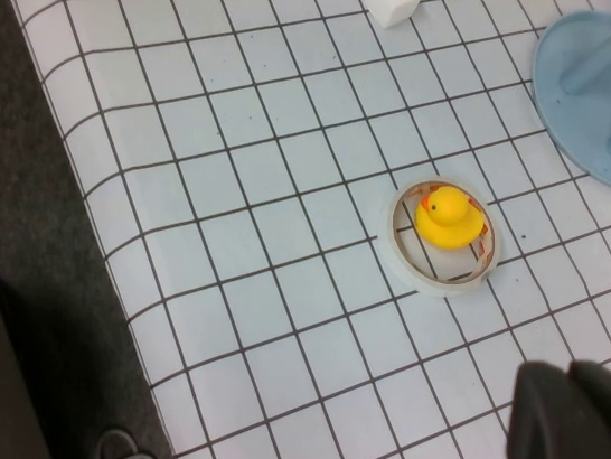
In this picture, how far from the camera is the point at x=149, y=380 in metres? Roughly is fine. Answer in JSON.
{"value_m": 0.44}

Between the yellow rubber duck at x=450, y=217 and the point at x=473, y=71, what's the distance in metres? Roughly is fine. Answer in JSON.
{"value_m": 0.16}

Tell which is farther away: the point at x=129, y=409 or the yellow rubber duck at x=450, y=217. Answer in JSON.
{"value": "point at x=129, y=409"}

Looking at this photo, is the point at x=122, y=428 or the point at x=123, y=59 farther from where the picture was taken? Answer in JSON.
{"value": "point at x=122, y=428"}

How far is the point at x=122, y=428 away from the point at x=440, y=209 in metres? Roughly is fine. Answer in JSON.
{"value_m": 0.83}

Who's farther from the camera here, the point at x=440, y=209 or the point at x=473, y=71? Answer in JSON.
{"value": "point at x=473, y=71"}

